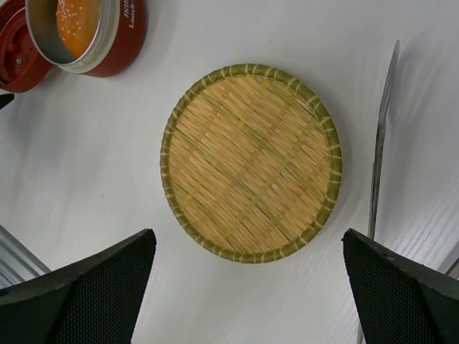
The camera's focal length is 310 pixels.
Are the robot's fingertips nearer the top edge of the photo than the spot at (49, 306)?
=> yes
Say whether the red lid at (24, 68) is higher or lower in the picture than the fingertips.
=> higher
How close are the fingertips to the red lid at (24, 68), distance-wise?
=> 0.390m
